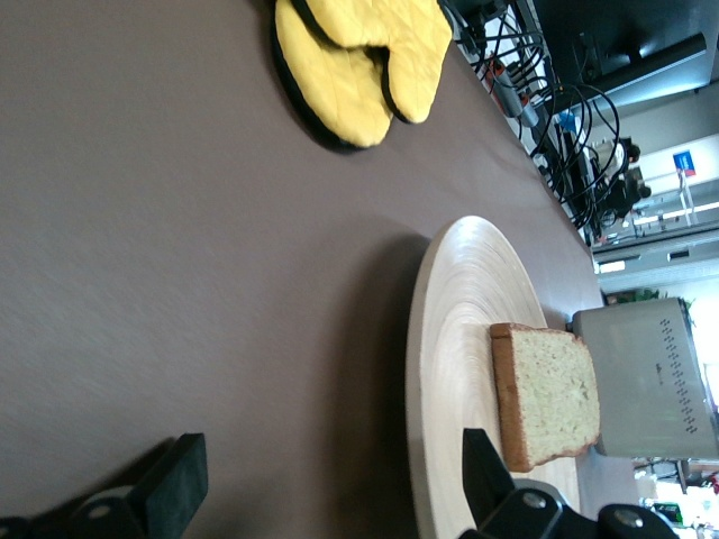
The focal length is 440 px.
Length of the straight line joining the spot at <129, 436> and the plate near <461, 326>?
approx 22.9 centimetres

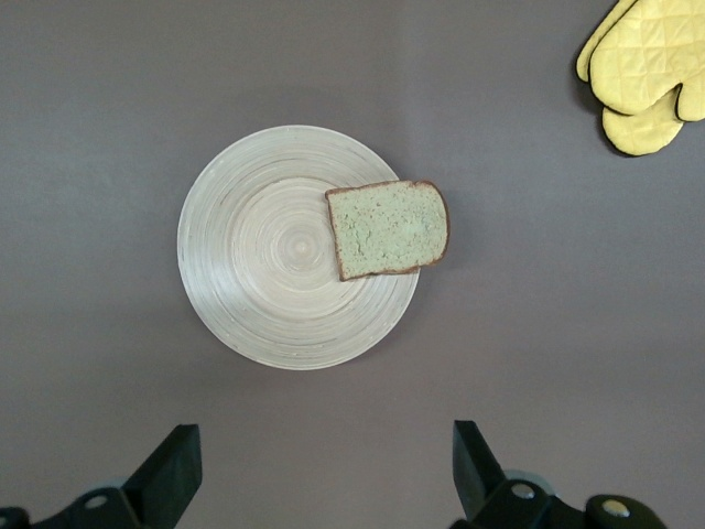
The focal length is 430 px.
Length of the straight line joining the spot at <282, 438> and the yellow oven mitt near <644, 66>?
approx 66.5 centimetres

